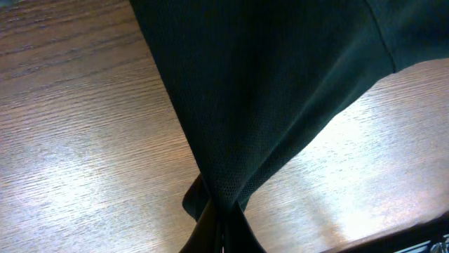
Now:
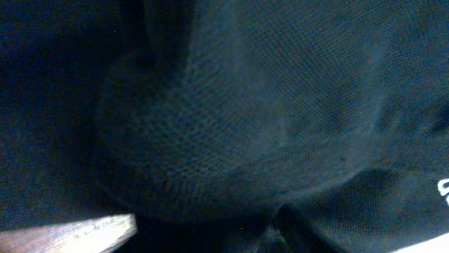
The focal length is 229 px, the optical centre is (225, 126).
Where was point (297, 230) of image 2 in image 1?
on the gripper
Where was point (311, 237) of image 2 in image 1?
on the gripper
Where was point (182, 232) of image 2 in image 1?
moved
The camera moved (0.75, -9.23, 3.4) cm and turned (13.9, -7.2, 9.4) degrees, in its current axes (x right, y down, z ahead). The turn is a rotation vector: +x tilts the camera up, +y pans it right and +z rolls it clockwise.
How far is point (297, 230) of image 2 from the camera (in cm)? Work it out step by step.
In image 1: it moves with the camera, so can't triangulate
Depth ≈ 6.5 cm
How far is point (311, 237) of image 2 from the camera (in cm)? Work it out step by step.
In image 1: it moves with the camera, so can't triangulate
Depth ≈ 6.1 cm
